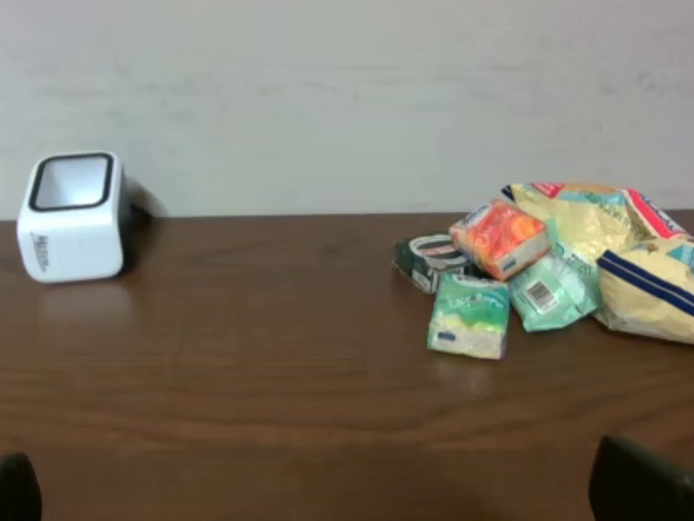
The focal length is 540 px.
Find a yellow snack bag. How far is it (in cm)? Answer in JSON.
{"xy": [658, 266], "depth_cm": 37.9}
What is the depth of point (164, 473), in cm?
30.6
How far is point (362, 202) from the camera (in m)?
0.608
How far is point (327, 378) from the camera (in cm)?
37.1
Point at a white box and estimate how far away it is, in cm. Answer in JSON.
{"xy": [75, 217], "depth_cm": 47.1}
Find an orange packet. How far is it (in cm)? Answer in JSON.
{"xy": [499, 237], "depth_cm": 42.5}
